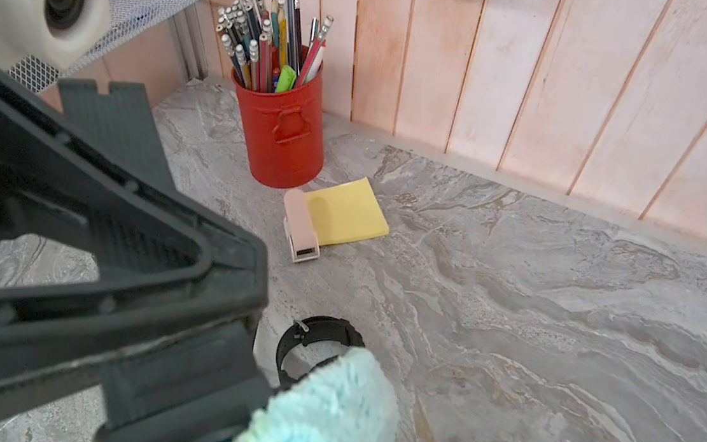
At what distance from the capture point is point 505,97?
0.508 meters

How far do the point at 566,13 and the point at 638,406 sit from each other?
0.320 metres

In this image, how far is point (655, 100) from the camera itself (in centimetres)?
44.3

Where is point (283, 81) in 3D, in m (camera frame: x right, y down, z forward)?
(-0.072, -0.125, 0.419)

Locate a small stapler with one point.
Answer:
(300, 234)

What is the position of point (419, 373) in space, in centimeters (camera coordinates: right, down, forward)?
(5.1, 11.8, 35.6)

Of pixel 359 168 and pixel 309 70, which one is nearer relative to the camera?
pixel 309 70

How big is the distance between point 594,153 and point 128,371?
0.515 meters

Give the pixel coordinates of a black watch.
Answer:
(331, 329)

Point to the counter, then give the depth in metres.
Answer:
(628, 341), 0.383 metres

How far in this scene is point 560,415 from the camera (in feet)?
1.113

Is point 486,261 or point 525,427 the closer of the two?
point 525,427

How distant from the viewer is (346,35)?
564 millimetres

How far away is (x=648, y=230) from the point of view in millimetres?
475

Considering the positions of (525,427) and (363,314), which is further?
(363,314)

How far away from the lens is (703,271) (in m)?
0.433

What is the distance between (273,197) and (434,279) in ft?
0.661

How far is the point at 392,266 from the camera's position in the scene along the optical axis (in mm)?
430

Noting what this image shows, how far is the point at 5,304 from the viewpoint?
0.060m

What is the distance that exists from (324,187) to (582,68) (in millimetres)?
274
